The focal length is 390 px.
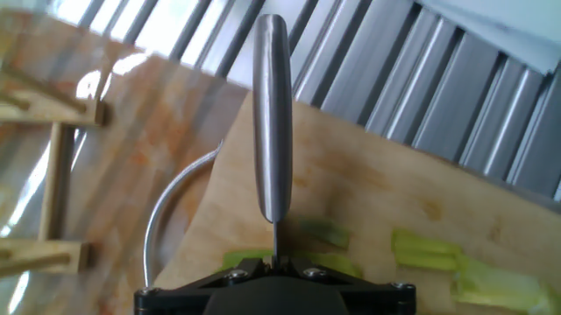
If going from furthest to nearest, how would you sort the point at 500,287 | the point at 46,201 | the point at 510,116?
the point at 510,116, the point at 46,201, the point at 500,287

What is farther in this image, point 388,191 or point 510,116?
point 510,116

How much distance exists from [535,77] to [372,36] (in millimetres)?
134

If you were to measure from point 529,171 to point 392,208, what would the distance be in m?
0.12

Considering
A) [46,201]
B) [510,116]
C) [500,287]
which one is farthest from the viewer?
[510,116]

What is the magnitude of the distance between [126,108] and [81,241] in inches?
4.20

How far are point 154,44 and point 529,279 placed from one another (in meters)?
0.33

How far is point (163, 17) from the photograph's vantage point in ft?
1.06

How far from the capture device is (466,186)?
28.8 cm

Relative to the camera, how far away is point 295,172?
288mm

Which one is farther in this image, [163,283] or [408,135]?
[408,135]

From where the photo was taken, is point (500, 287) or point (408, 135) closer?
point (500, 287)

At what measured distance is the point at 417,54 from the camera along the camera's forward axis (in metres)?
0.32

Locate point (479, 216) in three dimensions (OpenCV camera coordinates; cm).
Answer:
(14.0, 4.5, 28.5)

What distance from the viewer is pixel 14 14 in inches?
12.67

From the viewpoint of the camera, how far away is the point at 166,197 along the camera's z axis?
0.989 ft

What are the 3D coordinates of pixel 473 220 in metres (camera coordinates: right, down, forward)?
(0.136, 0.048, 0.284)

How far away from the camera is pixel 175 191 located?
0.993ft

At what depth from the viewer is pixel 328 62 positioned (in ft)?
1.05

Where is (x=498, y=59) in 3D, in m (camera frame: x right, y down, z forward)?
(0.174, -0.076, 0.322)

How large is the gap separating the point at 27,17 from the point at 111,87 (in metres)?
0.09

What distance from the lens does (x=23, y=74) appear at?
0.23 metres

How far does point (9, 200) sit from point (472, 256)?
13.61 inches
